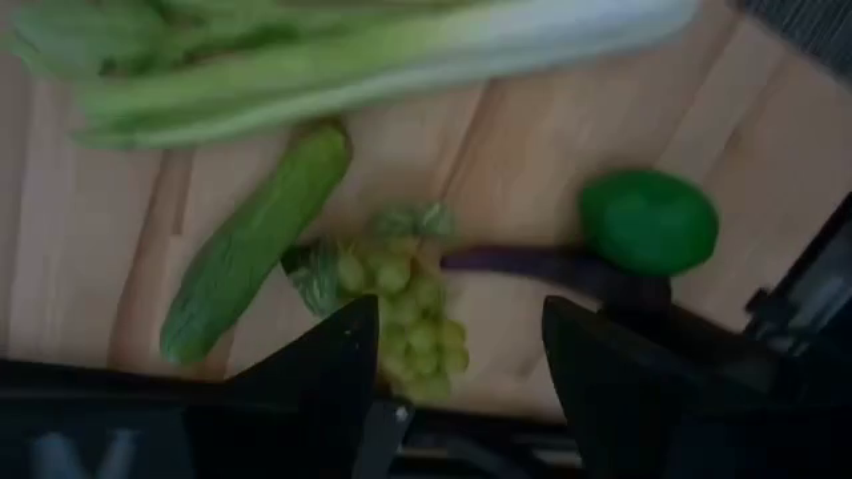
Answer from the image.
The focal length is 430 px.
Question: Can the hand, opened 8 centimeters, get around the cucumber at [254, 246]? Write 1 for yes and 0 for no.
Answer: 1

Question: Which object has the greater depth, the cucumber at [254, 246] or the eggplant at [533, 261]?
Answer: The farther one is the eggplant.

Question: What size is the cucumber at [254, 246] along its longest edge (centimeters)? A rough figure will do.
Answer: It's 16 centimeters long.

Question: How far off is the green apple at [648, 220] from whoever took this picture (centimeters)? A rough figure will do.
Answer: Approximately 26 centimeters.

